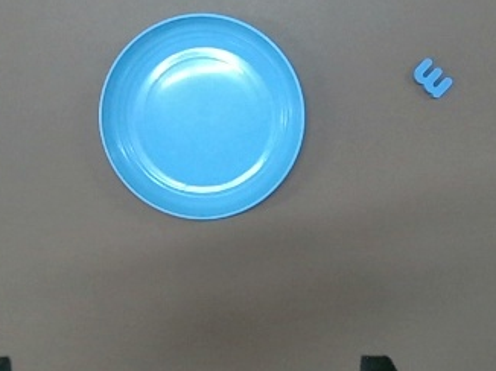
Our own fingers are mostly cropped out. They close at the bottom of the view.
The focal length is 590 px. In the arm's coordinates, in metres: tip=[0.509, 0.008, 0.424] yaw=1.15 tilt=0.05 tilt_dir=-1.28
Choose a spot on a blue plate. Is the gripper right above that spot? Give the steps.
Blue plate: at (201, 105)
Going straight down, the gripper lands at: (232, 156)
Error right in the picture ≈ -0.030 m
Error up in the picture ≈ 0.051 m
Picture right, in the arm's axes = (cos(yaw), sin(yaw)) = (cos(1.15), sin(1.15)) = (0.408, 0.913)
Picture up, in the arm's axes = (-sin(yaw), cos(yaw)) = (-0.913, 0.408)
Move = error right × picture right + error up × picture up = -0.030 × (0.408, 0.913) + 0.051 × (-0.913, 0.408) = (-0.059, -0.007) m
Target = tip + move = (0.509, 0.008) + (-0.059, -0.007) = (0.450, 0.001) m
Length of the move = √((-0.059)² + (-0.007)²) = 0.059 m
Lined up (within 0.02 m)? 0.059 ≥ 0.02, so no
